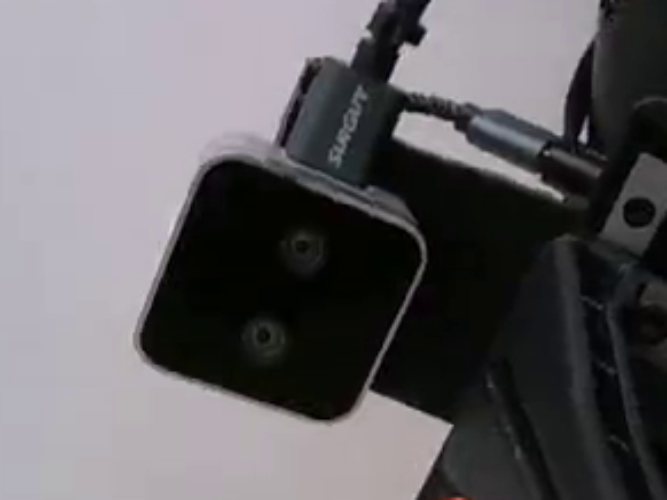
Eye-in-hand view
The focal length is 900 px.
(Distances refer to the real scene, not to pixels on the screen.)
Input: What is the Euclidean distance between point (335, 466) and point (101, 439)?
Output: 0.226 m
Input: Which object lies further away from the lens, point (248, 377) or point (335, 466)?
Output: Point (335, 466) is the more distant one.
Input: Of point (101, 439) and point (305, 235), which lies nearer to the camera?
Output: Should be point (305, 235).
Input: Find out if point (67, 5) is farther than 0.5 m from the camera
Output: Yes
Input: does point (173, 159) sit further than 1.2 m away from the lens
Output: No
